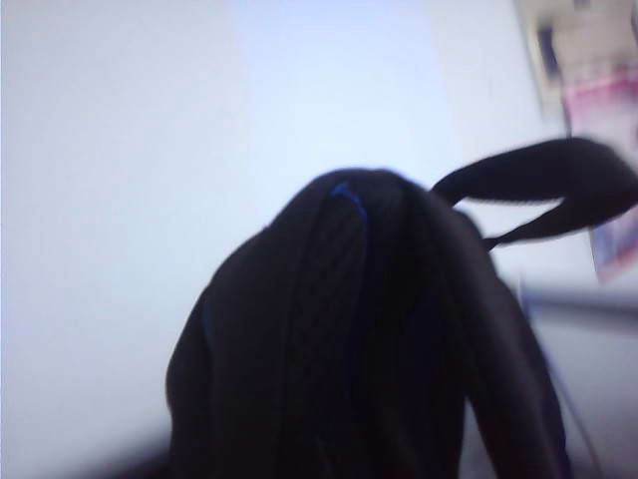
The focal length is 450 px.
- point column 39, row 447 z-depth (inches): 16
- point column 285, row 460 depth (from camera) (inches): 3
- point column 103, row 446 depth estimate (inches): 17
